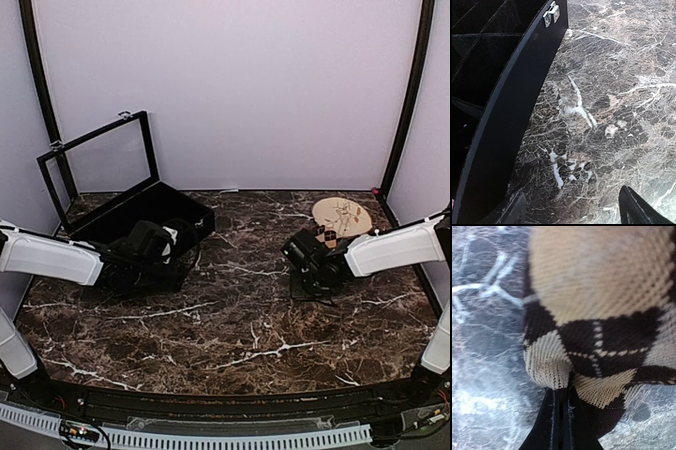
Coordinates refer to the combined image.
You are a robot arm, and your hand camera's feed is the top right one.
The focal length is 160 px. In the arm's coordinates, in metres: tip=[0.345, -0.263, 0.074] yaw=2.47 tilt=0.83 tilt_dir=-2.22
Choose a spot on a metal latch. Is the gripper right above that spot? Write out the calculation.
Metal latch: at (550, 13)
Where the gripper would land: (573, 189)
Gap right in the image ≈ -0.017 m
Gap up in the image ≈ 0.155 m
Image right, in the arm's axes = (cos(yaw), sin(yaw)) = (cos(2.47), sin(2.47)) = (-0.783, 0.622)
Image up, in the arm's axes = (-sin(yaw), cos(yaw)) = (-0.622, -0.783)
Move = gap right * image right + gap up * image up = -0.017 * (-0.783, 0.622) + 0.155 * (-0.622, -0.783) = (-0.083, -0.132) m
New position = tip + move = (0.345, -0.263) + (-0.083, -0.132) = (0.262, -0.395) m
Distance to move = sqrt((-0.083)^2 + (-0.132)^2) = 0.156 m
Lined up (within 0.02 m)? 0.156 >= 0.02, so no
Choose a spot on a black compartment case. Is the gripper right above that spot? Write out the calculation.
Black compartment case: at (511, 106)
Where the gripper would land: (573, 189)
Gap right in the image ≈ -0.049 m
Gap up in the image ≈ 0.067 m
Image right, in the arm's axes = (cos(yaw), sin(yaw)) = (cos(2.47), sin(2.47)) = (-0.783, 0.622)
Image up, in the arm's axes = (-sin(yaw), cos(yaw)) = (-0.622, -0.783)
Move = gap right * image right + gap up * image up = -0.049 * (-0.783, 0.622) + 0.067 * (-0.622, -0.783) = (-0.003, -0.083) m
New position = tip + move = (0.345, -0.263) + (-0.003, -0.083) = (0.342, -0.346) m
Distance to move = sqrt((-0.003)^2 + (-0.083)^2) = 0.083 m
Lined up (within 0.02 m)? 0.083 >= 0.02, so no
